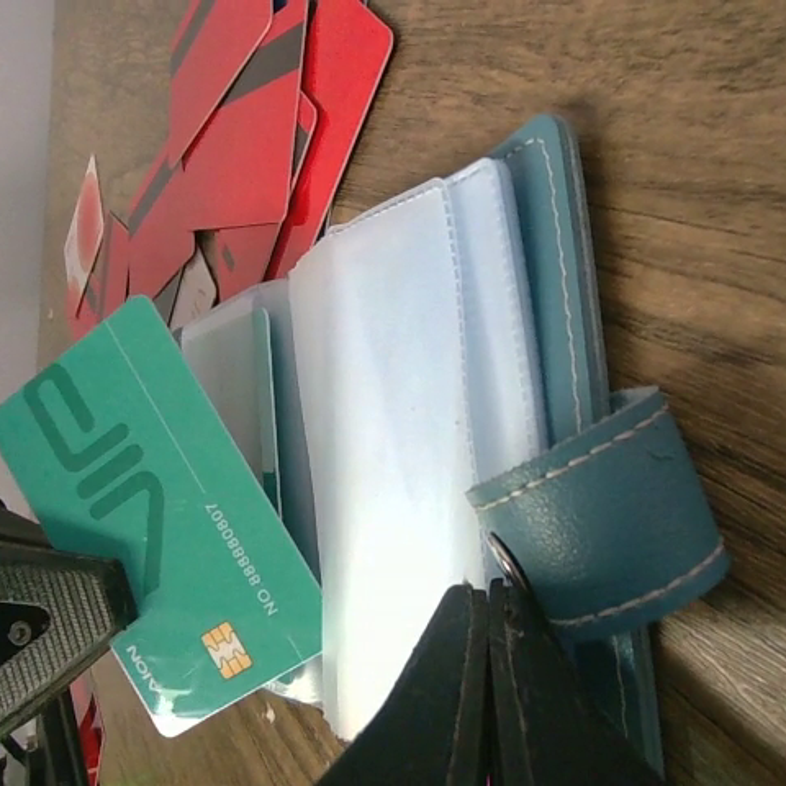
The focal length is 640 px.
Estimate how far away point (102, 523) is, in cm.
14.1
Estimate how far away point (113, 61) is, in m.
0.31
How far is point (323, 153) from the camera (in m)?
0.15
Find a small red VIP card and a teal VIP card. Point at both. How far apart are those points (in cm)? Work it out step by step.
Small red VIP card: at (346, 41), depth ≈ 14.2 cm
Teal VIP card: at (128, 467), depth ≈ 13.9 cm
Offset across the image ≈ 10.6 cm
Depth offset = 14.2 - 13.9 = 0.3 cm
Straight-line distance = √(offset across the image² + depth offset²) = √(10.6² + 0.3²) = 10.6 cm
